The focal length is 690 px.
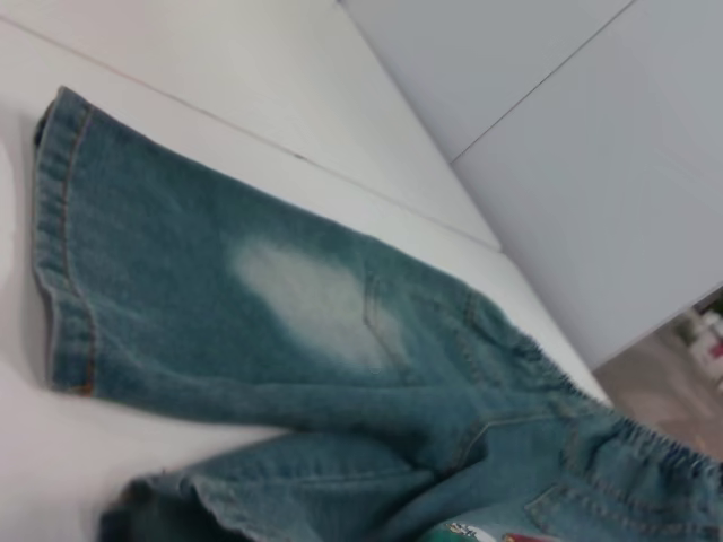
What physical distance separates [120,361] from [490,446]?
0.268 m

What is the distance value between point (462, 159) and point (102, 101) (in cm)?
75.0

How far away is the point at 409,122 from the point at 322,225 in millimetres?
596

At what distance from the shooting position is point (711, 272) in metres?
0.887

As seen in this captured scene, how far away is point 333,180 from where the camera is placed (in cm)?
63.6

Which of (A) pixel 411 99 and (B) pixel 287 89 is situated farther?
(A) pixel 411 99

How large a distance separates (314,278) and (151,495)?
0.230 m

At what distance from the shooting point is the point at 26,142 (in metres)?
0.339

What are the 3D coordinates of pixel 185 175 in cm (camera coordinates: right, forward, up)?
(-10.3, 42.1, 6.1)

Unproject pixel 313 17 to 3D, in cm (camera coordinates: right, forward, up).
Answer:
(-6.0, 103.2, 38.4)

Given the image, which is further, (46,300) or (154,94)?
(154,94)

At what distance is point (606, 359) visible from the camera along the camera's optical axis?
94.5 centimetres

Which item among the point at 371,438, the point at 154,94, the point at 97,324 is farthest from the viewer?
the point at 154,94

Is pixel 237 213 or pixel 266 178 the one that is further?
pixel 266 178

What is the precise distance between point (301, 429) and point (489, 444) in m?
0.157

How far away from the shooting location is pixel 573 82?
100.8 centimetres

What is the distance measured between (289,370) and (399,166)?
20.47 inches

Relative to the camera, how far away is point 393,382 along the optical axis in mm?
456

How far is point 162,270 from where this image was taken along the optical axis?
0.348m

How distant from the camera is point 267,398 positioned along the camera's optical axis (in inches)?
13.12

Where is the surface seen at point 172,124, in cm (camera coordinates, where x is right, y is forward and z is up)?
(-12.2, 46.5, 10.1)

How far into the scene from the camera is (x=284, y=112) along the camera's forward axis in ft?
2.140

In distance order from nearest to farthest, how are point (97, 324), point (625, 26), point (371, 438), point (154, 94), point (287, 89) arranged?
point (97, 324)
point (371, 438)
point (154, 94)
point (287, 89)
point (625, 26)
